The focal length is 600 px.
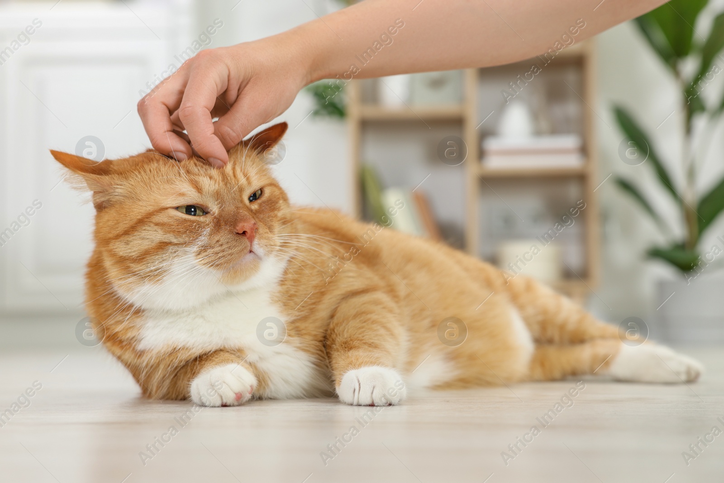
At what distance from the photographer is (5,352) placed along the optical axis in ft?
11.6

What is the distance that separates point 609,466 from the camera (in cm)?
80

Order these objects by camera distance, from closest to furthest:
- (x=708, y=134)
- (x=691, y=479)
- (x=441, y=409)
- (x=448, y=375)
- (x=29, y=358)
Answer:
(x=691, y=479), (x=441, y=409), (x=448, y=375), (x=29, y=358), (x=708, y=134)

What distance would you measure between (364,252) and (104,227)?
0.66 metres

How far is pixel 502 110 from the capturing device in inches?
150

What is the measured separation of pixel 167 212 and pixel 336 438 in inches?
26.0

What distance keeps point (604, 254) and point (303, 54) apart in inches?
120

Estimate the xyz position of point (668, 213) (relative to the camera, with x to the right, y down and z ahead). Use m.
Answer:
(1.97, -0.18, 3.84)

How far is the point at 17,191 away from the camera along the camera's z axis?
3826 millimetres

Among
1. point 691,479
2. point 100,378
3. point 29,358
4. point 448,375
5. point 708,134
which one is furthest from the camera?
point 708,134

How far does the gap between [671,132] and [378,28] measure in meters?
3.09

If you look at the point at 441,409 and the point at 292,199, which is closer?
the point at 441,409

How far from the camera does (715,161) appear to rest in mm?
3773

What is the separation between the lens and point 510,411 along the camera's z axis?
1179 millimetres

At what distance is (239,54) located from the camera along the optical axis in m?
1.29

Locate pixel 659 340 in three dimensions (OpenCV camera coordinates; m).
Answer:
(1.63, 0.54, 3.29)

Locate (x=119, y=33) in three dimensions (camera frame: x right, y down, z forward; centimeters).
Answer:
(-161, -138, 397)

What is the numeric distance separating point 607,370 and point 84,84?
355 cm

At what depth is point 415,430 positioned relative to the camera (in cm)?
100

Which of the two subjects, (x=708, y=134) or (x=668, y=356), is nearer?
(x=668, y=356)

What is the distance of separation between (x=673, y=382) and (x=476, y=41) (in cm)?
103

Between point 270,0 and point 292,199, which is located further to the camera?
point 270,0

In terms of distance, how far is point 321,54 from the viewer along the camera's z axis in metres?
1.40
